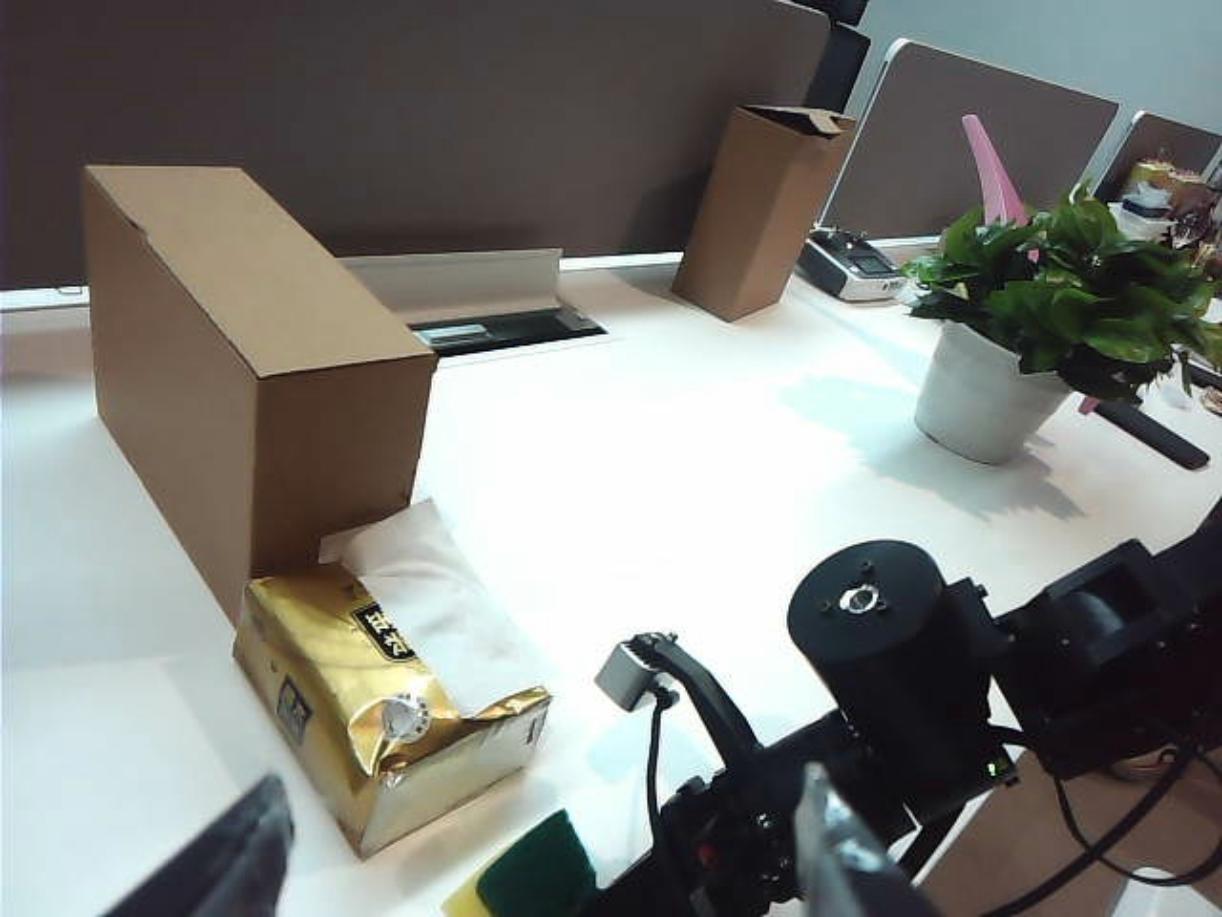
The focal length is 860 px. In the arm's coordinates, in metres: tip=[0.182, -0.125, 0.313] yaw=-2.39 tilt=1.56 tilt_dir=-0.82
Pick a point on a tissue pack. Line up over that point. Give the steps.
Tissue pack: at (375, 730)
Spot straight below the gripper: below the picture
Gap right in the picture ≈ -0.052 m
Gap up in the picture ≈ 0.210 m
Picture right, in the arm's axes = (cos(yaw), sin(yaw)) = (cos(-2.39), sin(-2.39)) = (-0.731, -0.683)
Picture up, in the arm's axes = (-sin(yaw), cos(yaw)) = (0.683, -0.731)
Move = gap right × picture right + gap up × picture up = -0.052 × (-0.731, -0.683) + 0.210 × (0.683, -0.731) = (0.181, -0.118) m
Goal = tip + move = (0.182, -0.125) + (0.181, -0.118) = (0.363, -0.243) m
Length of the move = √(0.181² + (-0.118)²) = 0.216 m
Already lined up (within 0.02 m)? 0.216 ≥ 0.02, so no
